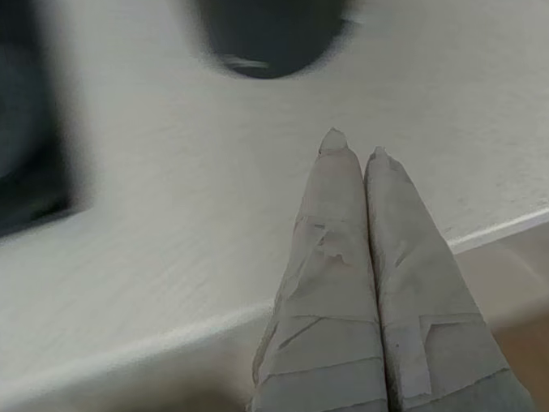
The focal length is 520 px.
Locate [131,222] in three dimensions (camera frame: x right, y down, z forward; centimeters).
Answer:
(-10.2, 1.2, 38.6)

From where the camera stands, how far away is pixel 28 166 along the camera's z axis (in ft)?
1.338

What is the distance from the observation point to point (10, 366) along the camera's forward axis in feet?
1.174

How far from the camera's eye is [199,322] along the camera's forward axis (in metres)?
0.356

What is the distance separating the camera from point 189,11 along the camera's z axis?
45.6 centimetres

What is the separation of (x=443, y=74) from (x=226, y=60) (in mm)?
174

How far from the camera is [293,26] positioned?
1.247 ft

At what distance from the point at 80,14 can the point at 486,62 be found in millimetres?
346

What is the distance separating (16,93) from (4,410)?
0.780 feet

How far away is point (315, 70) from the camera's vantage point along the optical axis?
1.382 feet

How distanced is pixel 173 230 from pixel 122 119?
10.4 cm

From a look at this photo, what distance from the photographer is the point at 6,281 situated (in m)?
0.379

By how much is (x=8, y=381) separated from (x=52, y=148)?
0.555 feet

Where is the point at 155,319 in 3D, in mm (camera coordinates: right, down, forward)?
(-79, 76, 360)

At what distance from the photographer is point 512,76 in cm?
40.2

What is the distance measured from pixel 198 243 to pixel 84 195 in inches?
3.72

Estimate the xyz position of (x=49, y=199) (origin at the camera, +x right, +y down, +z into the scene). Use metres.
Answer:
(-0.164, -0.005, 0.398)

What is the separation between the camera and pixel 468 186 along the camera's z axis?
0.372 m
